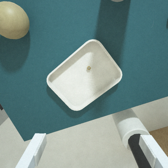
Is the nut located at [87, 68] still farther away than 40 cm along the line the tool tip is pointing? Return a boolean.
False
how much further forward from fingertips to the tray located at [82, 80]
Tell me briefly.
24.4 cm along the approach axis.
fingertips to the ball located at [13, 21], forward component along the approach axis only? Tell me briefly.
17.5 cm in the pointing direction.
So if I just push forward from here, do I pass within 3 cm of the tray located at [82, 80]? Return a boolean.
True
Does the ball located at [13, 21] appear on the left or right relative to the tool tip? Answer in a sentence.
For the ball located at [13, 21], it's left.
